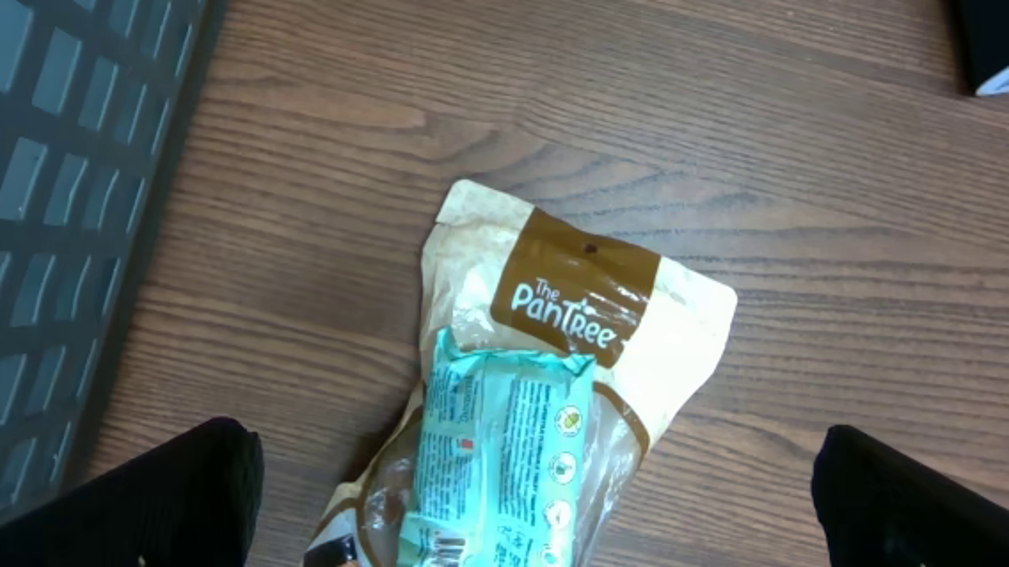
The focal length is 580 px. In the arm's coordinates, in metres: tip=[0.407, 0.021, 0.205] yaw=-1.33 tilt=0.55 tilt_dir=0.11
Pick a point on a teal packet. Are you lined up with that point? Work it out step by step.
Teal packet: pixel (496, 489)
Going straight down, the gripper lands at: (497, 360)
Gap right in the picture ≈ 0.000 m
Gap up in the picture ≈ -0.055 m
Picture right, in the arm's axes = (cos(yaw), sin(yaw)) = (cos(-1.33), sin(-1.33)) = (0.238, -0.971)
Picture up, in the arm's axes = (-sin(yaw), cos(yaw)) = (0.971, 0.238)
Move = gap right × picture right + gap up × picture up = 0.000 × (0.238, -0.971) + (-0.055) × (0.971, 0.238) = (-0.053, -0.013) m
Goal = tip + move = (0.407, 0.021) + (-0.053, -0.013) = (0.354, 0.008) m
Length of the move = √((-0.053)² + (-0.013)²) = 0.055 m
Lined up (within 0.02 m)? 0.055 ≥ 0.02, so no
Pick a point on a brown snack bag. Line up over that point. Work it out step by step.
Brown snack bag: pixel (539, 285)
Going straight down, the gripper lands at: (497, 360)
Gap right in the picture ≈ 0.020 m
Gap up in the picture ≈ 0.033 m
Picture right, in the arm's axes = (cos(yaw), sin(yaw)) = (cos(-1.33), sin(-1.33)) = (0.238, -0.971)
Picture up, in the arm's axes = (-sin(yaw), cos(yaw)) = (0.971, 0.238)
Move = gap right × picture right + gap up × picture up = 0.020 × (0.238, -0.971) + 0.033 × (0.971, 0.238) = (0.037, -0.012) m
Goal = tip + move = (0.407, 0.021) + (0.037, -0.012) = (0.444, 0.009) m
Length of the move = √(0.037² + (-0.012)²) = 0.039 m
Lined up already (within 0.02 m)? 0.039 ≥ 0.02, so no
